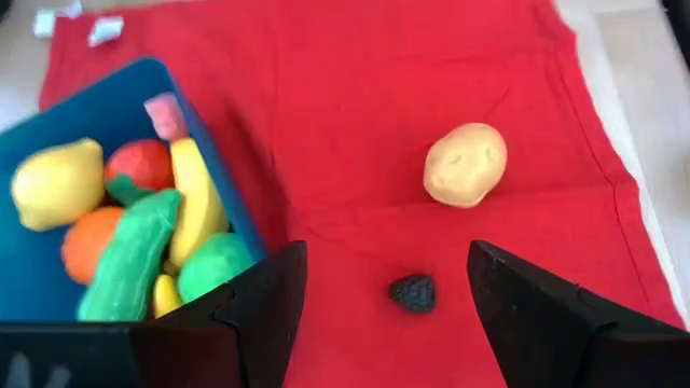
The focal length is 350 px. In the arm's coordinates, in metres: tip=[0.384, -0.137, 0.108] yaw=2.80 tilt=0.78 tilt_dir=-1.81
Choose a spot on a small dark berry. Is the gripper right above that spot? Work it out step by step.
Small dark berry: pixel (412, 291)
Where the gripper would land: (384, 305)
Error right in the picture ≈ 0.016 m
Error up in the picture ≈ 0.006 m
Picture right, in the arm's axes = (cos(yaw), sin(yaw)) = (cos(2.80), sin(2.80)) = (-0.942, 0.335)
Picture up, in the arm's axes = (-sin(yaw), cos(yaw)) = (-0.335, -0.942)
Move = error right × picture right + error up × picture up = 0.016 × (-0.942, 0.335) + 0.006 × (-0.335, -0.942) = (-0.017, 0.000) m
New position = tip + move = (0.384, -0.137) + (-0.017, 0.000) = (0.367, -0.137) m
Length of the move = √((-0.017)² + 0.000²) = 0.017 m
Lined up (within 0.02 m)? 0.017 < 0.02, so yes
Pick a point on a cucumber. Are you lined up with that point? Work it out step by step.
Cucumber: pixel (135, 253)
Where the gripper would land: (384, 305)
Error right in the picture ≈ -0.135 m
Error up in the picture ≈ 0.023 m
Picture right, in the arm's axes = (cos(yaw), sin(yaw)) = (cos(2.80), sin(2.80)) = (-0.942, 0.335)
Picture up, in the arm's axes = (-sin(yaw), cos(yaw)) = (-0.335, -0.942)
Move = error right × picture right + error up × picture up = -0.135 × (-0.942, 0.335) + 0.023 × (-0.335, -0.942) = (0.119, -0.067) m
New position = tip + move = (0.384, -0.137) + (0.119, -0.067) = (0.503, -0.204) m
Length of the move = √(0.119² + (-0.067)²) = 0.137 m
Lined up (within 0.02 m)? 0.137 ≥ 0.02, so no
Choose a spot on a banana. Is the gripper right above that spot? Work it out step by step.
Banana: pixel (196, 210)
Where the gripper would land: (384, 305)
Error right in the picture ≈ -0.111 m
Error up in the picture ≈ 0.054 m
Picture right, in the arm's axes = (cos(yaw), sin(yaw)) = (cos(2.80), sin(2.80)) = (-0.942, 0.335)
Picture up, in the arm's axes = (-sin(yaw), cos(yaw)) = (-0.335, -0.942)
Move = error right × picture right + error up × picture up = -0.111 × (-0.942, 0.335) + 0.054 × (-0.335, -0.942) = (0.086, -0.088) m
New position = tip + move = (0.384, -0.137) + (0.086, -0.088) = (0.470, -0.225) m
Length of the move = √(0.086² + (-0.088)²) = 0.123 m
Lined up (within 0.02 m)? 0.123 ≥ 0.02, so no
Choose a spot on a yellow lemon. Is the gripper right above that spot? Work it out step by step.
Yellow lemon: pixel (57, 183)
Where the gripper would land: (384, 305)
Error right in the picture ≈ -0.191 m
Error up in the picture ≈ 0.066 m
Picture right, in the arm's axes = (cos(yaw), sin(yaw)) = (cos(2.80), sin(2.80)) = (-0.942, 0.335)
Picture up, in the arm's axes = (-sin(yaw), cos(yaw)) = (-0.335, -0.942)
Move = error right × picture right + error up × picture up = -0.191 × (-0.942, 0.335) + 0.066 × (-0.335, -0.942) = (0.158, -0.126) m
New position = tip + move = (0.384, -0.137) + (0.158, -0.126) = (0.542, -0.263) m
Length of the move = √(0.158² + (-0.126)²) = 0.202 m
Lined up (within 0.02 m)? 0.202 ≥ 0.02, so no
